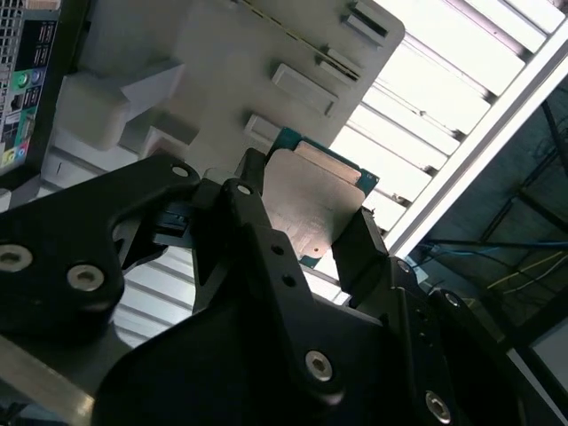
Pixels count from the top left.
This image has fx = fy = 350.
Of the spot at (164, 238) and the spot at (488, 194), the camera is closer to the spot at (164, 238).
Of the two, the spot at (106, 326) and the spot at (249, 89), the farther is the spot at (249, 89).
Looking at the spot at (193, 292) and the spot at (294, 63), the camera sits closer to the spot at (294, 63).
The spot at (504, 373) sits 3.4 in from the camera.
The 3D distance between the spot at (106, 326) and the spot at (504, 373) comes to 3.6 in.
